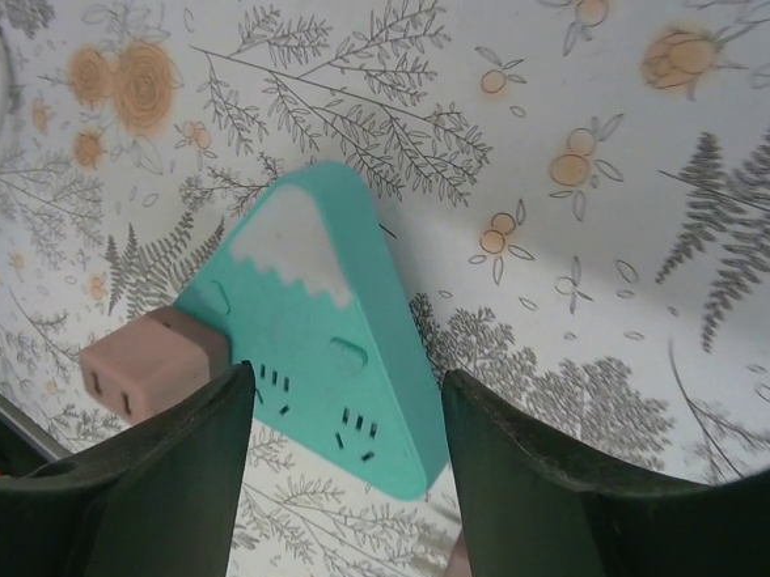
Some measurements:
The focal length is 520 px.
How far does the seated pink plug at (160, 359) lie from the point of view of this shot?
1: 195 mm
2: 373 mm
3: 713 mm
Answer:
1
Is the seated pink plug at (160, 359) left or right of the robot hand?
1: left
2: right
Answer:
1
